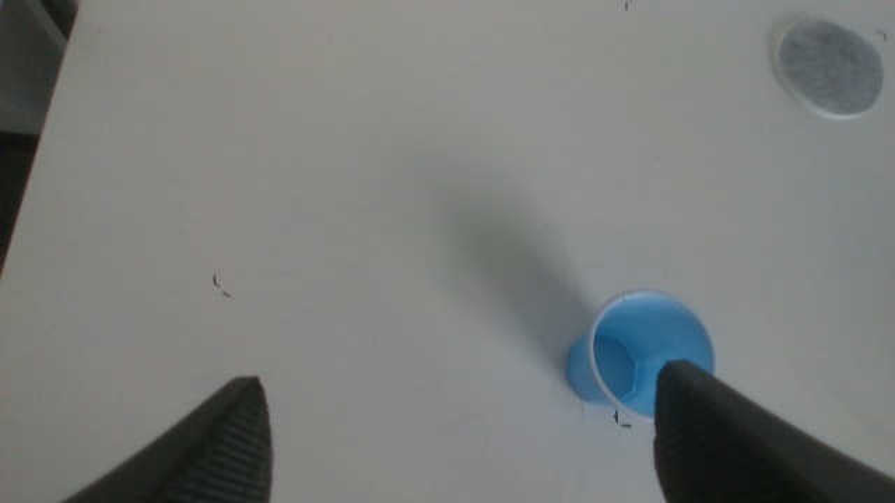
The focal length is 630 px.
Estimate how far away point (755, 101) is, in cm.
48.8
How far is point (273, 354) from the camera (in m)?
0.377
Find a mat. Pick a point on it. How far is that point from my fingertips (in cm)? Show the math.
Where the fingertips would meet: at (468, 416), depth ~ 11.9 cm
Mat: at (829, 64), depth ~ 51.4 cm
Forward = object depth - fingertip depth = 51.4 - 11.9 = 39.5 cm
Right of the fingertips ~ 30.6 cm
Down from the fingertips ~ -18.3 cm
Distance = sqrt(forward**2 + right**2 + down**2) = sqrt(39.5**2 + 30.6**2 + (-18.3)**2) = 53.2 cm
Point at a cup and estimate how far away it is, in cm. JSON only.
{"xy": [641, 350], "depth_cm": 39.2}
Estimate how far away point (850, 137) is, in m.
0.493
